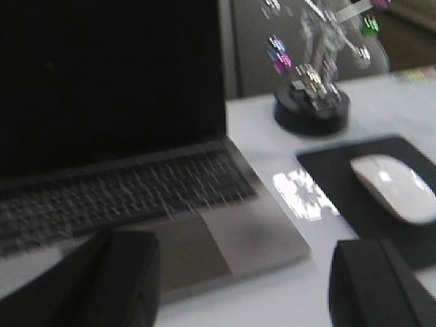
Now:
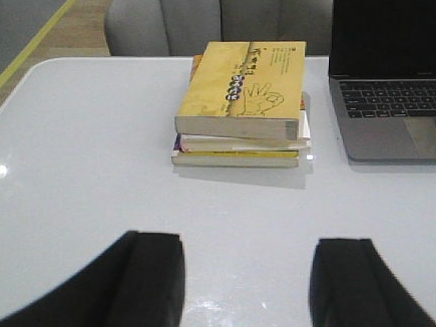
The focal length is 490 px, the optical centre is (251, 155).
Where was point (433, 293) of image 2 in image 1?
out of view
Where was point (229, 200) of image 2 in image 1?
out of view
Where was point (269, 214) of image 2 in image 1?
out of view
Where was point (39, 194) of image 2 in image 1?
out of view
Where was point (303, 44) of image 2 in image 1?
out of view
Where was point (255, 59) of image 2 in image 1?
out of view
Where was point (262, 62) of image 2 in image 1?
out of view
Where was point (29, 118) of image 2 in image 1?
out of view
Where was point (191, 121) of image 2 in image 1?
out of view
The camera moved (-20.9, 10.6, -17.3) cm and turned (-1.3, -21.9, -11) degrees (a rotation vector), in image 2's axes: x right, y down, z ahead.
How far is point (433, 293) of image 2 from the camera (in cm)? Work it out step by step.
In image 1: out of view, so can't triangulate
Depth ≈ 44.8 cm
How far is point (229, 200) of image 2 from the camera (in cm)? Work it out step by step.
In image 1: out of view, so can't triangulate
Depth ≈ 55.0 cm
